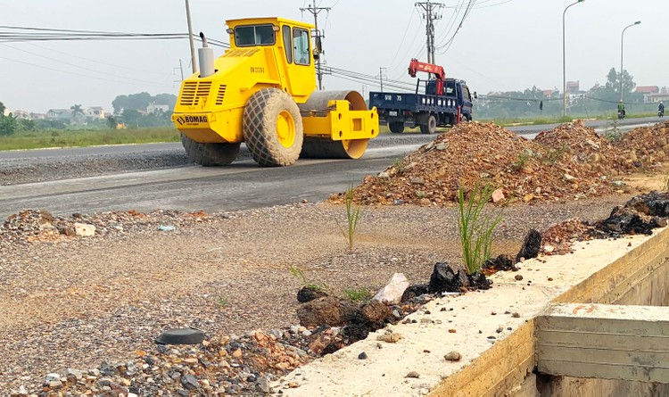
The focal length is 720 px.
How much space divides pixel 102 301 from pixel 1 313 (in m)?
0.60

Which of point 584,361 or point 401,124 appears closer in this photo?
point 584,361

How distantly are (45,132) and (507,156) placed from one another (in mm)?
55696

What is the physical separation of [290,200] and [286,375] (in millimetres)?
7509

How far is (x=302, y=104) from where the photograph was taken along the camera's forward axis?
699 inches

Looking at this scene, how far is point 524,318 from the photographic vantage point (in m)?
3.51

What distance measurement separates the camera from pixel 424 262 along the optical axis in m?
5.68

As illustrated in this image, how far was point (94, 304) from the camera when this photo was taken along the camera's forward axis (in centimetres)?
460

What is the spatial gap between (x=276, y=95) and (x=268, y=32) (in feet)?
5.78

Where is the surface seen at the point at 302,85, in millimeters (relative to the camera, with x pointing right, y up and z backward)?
(-762, 2725, -17328)

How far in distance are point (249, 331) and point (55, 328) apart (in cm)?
113

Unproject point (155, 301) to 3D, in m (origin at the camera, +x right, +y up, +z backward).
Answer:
(-1.15, -0.66, -4.64)

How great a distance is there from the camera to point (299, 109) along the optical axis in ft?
56.1

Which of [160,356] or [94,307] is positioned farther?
[94,307]

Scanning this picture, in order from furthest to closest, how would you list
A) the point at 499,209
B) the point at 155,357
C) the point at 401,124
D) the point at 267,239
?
the point at 401,124
the point at 499,209
the point at 267,239
the point at 155,357

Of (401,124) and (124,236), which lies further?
(401,124)

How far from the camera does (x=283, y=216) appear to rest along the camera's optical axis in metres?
8.35

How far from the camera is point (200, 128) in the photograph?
14883 millimetres

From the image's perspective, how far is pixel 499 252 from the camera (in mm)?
6098

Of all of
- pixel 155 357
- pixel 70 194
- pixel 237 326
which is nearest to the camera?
pixel 155 357

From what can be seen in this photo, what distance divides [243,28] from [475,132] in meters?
7.06

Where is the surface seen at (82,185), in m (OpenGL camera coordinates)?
(-4.74, 0.25, -13.55)

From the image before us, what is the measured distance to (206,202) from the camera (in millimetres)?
10539
